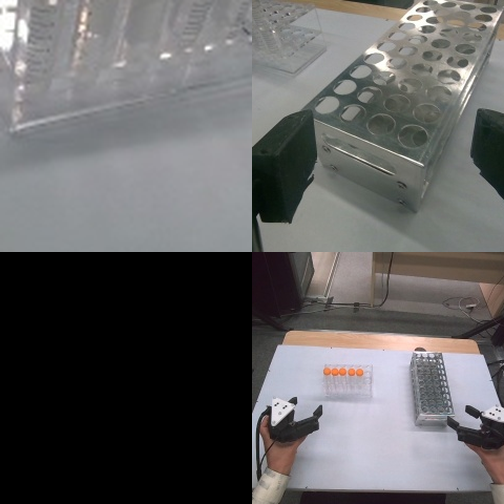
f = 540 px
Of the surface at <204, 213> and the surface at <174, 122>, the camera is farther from the surface at <174, 122>.
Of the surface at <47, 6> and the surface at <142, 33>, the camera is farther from the surface at <142, 33>.
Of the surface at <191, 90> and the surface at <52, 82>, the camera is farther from the surface at <191, 90>.
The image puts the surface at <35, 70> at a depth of 0.215 m.
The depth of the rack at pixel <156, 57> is 0.245 m.
